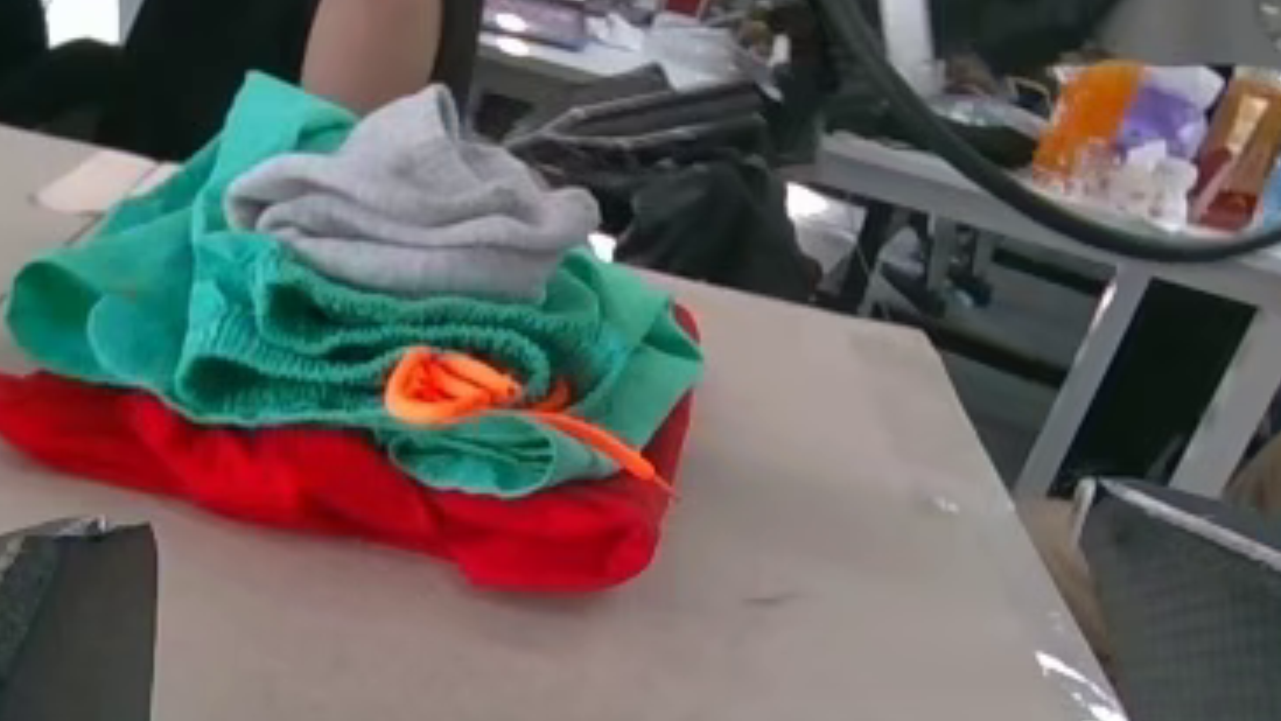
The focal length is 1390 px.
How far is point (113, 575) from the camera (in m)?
0.09
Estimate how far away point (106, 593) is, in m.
0.09
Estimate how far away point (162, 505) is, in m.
0.38
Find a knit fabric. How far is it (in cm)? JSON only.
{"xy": [187, 309], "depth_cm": 39.3}
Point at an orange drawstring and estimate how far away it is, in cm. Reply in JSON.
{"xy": [439, 390], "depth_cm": 35.2}
